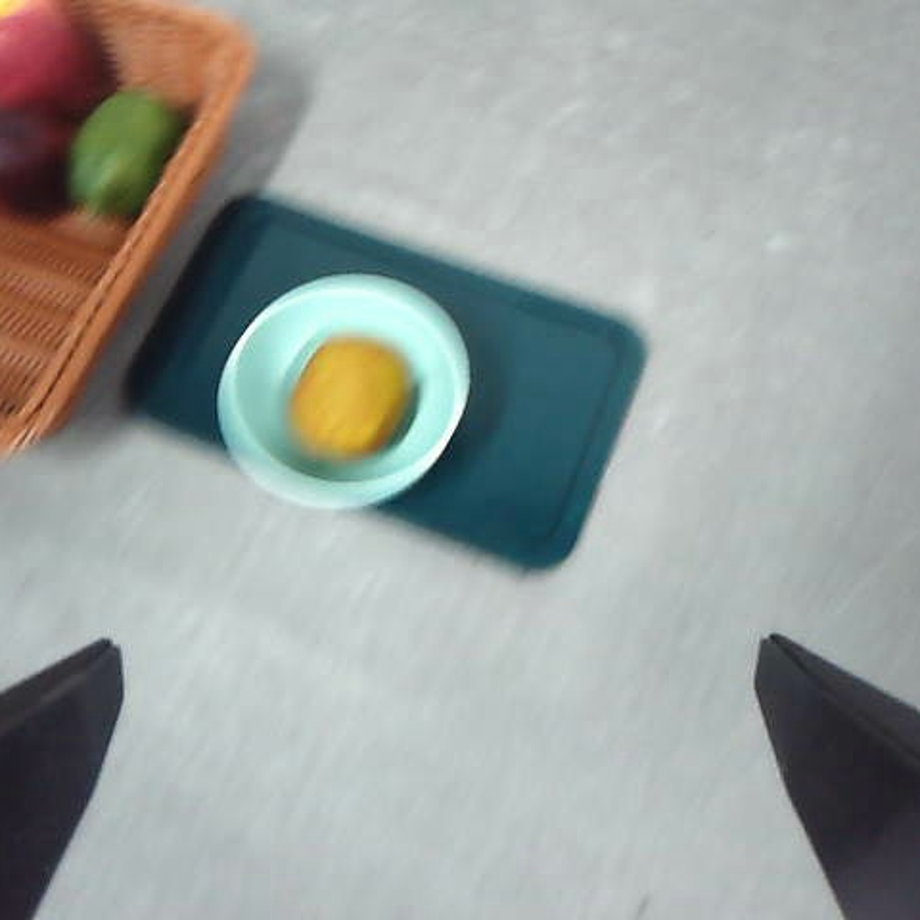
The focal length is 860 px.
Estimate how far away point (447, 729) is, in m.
0.432
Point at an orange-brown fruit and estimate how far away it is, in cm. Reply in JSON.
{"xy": [349, 397], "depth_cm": 44.0}
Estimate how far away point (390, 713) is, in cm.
43.6
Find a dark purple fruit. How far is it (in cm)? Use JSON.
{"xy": [12, 156], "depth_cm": 47.2}
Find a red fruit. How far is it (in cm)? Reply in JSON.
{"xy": [12, 46], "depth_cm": 48.4}
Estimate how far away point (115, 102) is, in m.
0.486
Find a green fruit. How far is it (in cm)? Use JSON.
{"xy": [121, 152], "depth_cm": 47.7}
